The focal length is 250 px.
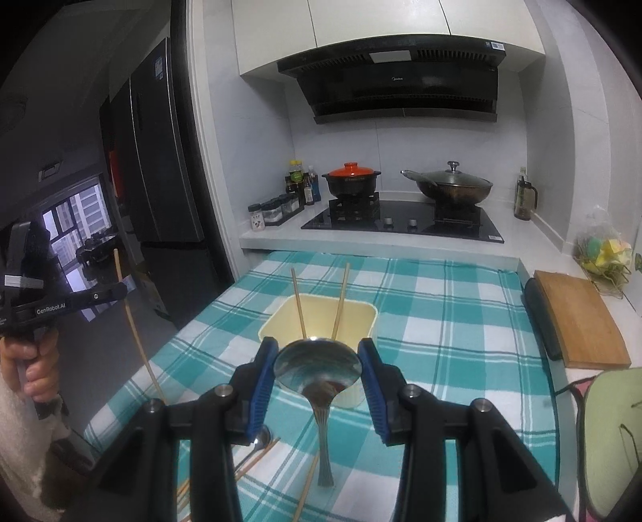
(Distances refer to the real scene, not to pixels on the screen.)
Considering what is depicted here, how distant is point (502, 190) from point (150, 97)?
175.4 cm

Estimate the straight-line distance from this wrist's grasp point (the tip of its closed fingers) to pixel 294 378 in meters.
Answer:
0.03

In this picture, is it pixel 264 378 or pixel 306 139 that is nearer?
pixel 264 378

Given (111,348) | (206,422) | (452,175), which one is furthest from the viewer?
(111,348)

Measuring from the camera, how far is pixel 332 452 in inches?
11.41

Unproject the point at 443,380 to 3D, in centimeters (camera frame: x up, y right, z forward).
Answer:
(-17.8, 21.8, 35.9)

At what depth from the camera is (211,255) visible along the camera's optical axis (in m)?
1.01

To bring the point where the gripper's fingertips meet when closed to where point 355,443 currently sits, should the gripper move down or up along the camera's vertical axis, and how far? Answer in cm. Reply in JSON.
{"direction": "down", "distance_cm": 20.5}

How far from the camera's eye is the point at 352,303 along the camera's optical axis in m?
0.40

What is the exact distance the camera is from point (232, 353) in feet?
1.62

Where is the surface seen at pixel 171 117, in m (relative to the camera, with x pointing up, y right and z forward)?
(0.669, -0.605, 0.733)

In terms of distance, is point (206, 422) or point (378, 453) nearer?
point (206, 422)

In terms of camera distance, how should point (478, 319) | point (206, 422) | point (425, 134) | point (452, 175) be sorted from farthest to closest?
point (425, 134), point (452, 175), point (478, 319), point (206, 422)

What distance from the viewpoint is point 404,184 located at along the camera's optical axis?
3.718 feet

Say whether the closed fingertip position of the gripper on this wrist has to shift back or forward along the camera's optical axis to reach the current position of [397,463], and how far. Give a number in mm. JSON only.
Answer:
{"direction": "forward", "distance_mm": 127}

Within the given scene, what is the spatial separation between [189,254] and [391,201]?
1.03 m

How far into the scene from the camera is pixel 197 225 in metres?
0.98

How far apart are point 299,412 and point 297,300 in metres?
0.19

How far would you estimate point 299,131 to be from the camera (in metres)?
1.20

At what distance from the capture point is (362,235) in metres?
0.81

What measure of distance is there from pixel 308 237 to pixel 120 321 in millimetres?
2491

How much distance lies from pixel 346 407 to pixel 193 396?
29.2 centimetres

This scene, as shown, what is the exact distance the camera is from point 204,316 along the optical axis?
2.053 ft

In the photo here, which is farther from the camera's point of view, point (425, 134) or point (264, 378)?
point (425, 134)

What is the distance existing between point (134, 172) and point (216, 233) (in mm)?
786

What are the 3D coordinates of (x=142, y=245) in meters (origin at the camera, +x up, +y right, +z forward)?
(0.223, -1.190, 1.369)

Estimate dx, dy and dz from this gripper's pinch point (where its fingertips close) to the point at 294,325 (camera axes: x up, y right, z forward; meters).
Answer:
(-0.046, -0.039, 0.298)
